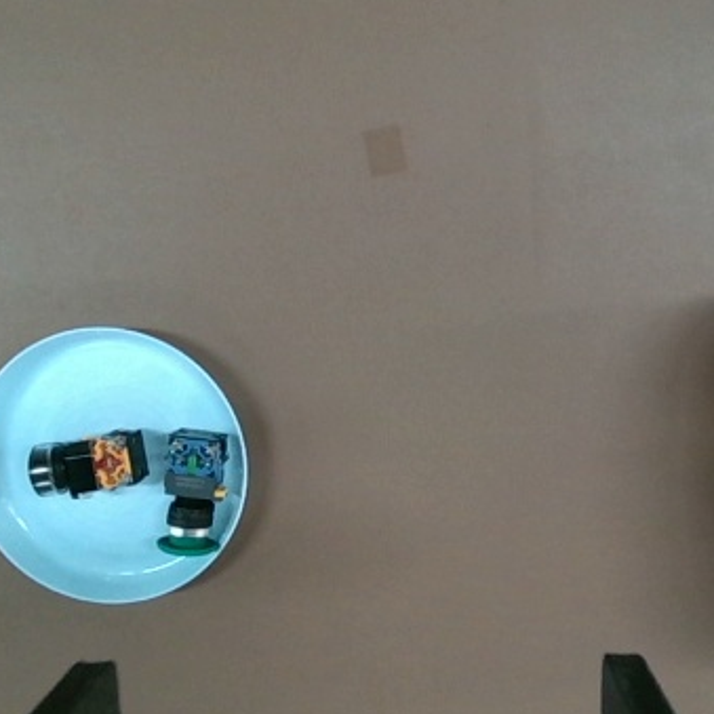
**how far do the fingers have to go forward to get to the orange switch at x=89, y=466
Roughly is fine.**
14 in.

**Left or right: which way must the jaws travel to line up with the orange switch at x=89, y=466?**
Left.

